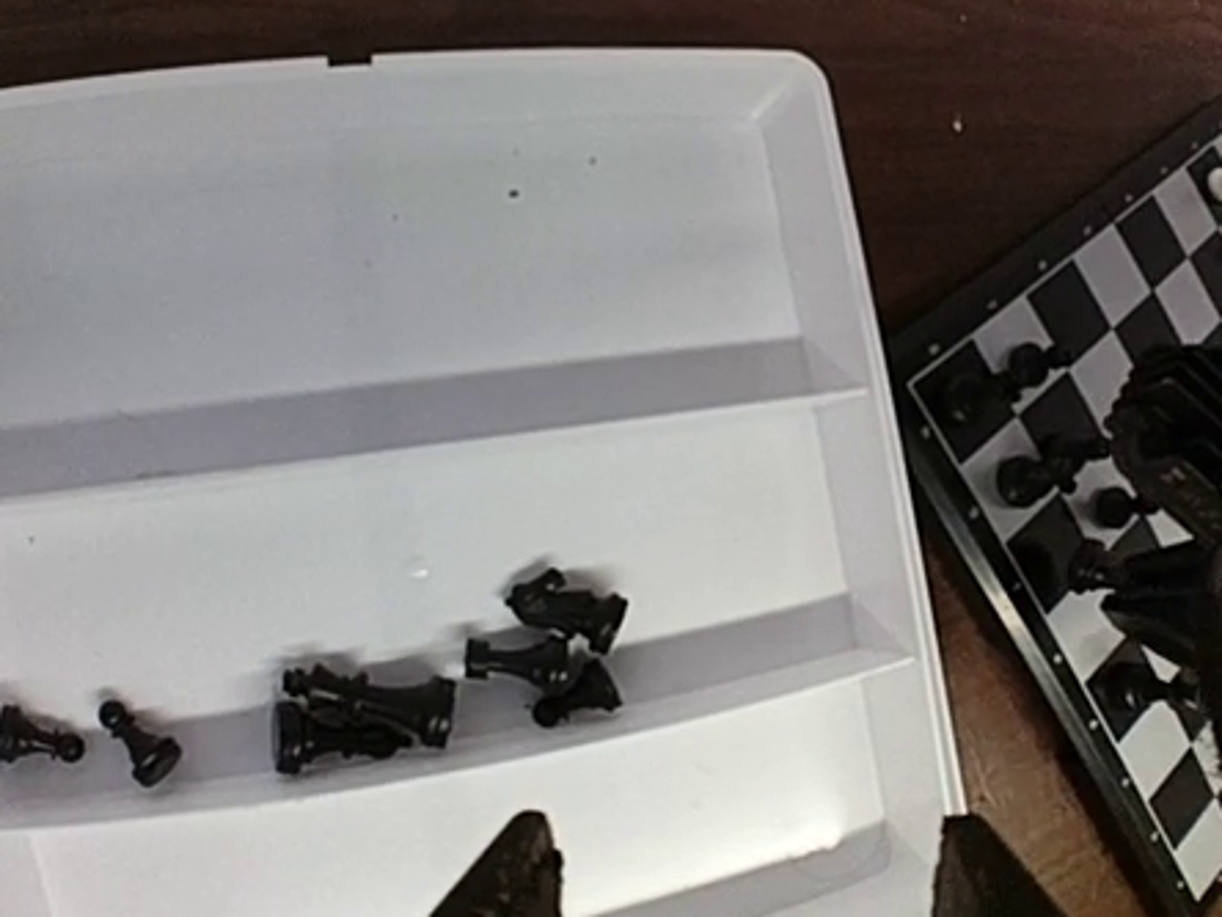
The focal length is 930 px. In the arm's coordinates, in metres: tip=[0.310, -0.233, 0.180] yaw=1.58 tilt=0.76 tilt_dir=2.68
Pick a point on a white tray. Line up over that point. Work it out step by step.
White tray: pixel (260, 359)
Spot straight below the gripper: (516, 699)
Error right in the picture ~ -0.077 m
Error up in the picture ~ 0.090 m
Picture right, in the arm's axes = (cos(yaw), sin(yaw)) = (cos(1.58), sin(1.58)) = (-0.009, 1.000)
Picture up, in the arm's axes = (-sin(yaw), cos(yaw)) = (-1.000, -0.009)
Move = error right * picture right + error up * picture up = -0.077 * (-0.009, 1.000) + 0.090 * (-1.000, -0.009) = (-0.089, -0.078) m
New position = tip + move = (0.310, -0.233) + (-0.089, -0.078) = (0.221, -0.311) m
Distance to move = sqrt((-0.089)**2 + (-0.078)**2) = 0.118 m
Lined up to begin with (within 0.02 m)? 0.118 >= 0.02, so no
